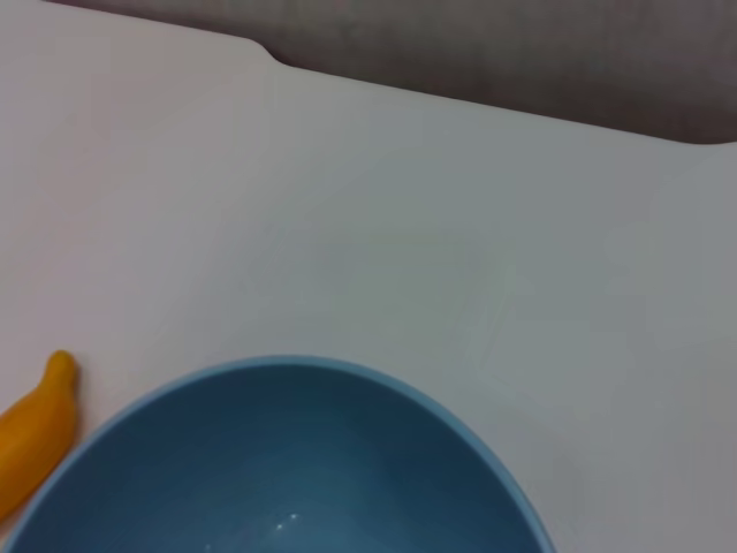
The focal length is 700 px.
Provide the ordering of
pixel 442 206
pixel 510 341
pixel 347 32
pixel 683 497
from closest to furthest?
pixel 683 497 → pixel 510 341 → pixel 442 206 → pixel 347 32

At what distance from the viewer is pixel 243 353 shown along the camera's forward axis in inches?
14.61

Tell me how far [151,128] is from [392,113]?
0.584 feet

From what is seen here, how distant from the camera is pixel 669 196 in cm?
41.2

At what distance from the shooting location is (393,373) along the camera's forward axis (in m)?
0.35

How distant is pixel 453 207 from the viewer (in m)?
0.43

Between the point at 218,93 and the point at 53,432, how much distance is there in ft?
0.97

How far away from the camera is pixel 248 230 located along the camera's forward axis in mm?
433

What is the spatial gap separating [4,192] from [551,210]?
368mm

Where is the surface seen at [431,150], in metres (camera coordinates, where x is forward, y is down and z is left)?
(0.464, -0.085, -0.037)

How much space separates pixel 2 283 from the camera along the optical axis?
427 mm

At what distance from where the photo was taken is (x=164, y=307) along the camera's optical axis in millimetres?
400

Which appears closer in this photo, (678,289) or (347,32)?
(678,289)

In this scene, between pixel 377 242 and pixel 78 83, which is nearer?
pixel 377 242

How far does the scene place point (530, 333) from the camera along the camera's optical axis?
0.36 metres

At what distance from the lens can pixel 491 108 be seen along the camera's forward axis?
48.8cm

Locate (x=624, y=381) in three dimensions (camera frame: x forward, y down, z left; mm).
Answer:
(334, 49, -118)

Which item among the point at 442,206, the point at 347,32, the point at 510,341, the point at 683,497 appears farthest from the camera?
the point at 347,32

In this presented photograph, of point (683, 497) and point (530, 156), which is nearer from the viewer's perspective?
point (683, 497)

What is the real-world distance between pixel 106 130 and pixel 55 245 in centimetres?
11.8

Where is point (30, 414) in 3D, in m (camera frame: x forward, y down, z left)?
(0.337, 0.065, 0.165)

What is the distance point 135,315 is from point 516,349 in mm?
213

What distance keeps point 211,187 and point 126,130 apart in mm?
104
